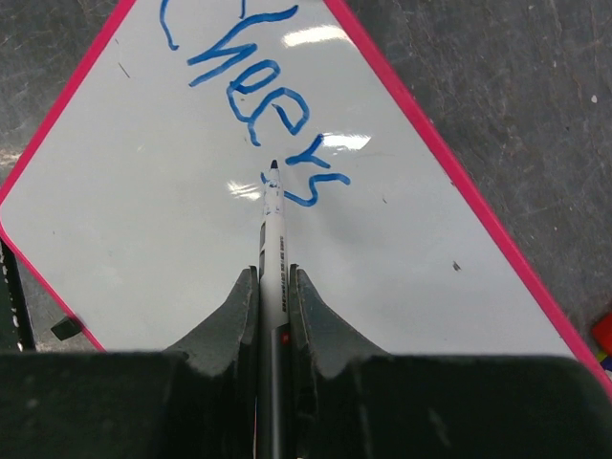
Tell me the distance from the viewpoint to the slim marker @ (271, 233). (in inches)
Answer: 5.9 inches
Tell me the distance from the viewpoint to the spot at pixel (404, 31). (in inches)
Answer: 15.1 inches
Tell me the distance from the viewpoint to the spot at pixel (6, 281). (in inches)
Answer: 12.1 inches
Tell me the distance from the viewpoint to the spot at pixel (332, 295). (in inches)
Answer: 8.2 inches
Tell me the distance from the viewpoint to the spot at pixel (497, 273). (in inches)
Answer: 7.0 inches
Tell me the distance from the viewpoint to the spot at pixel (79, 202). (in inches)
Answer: 9.6 inches
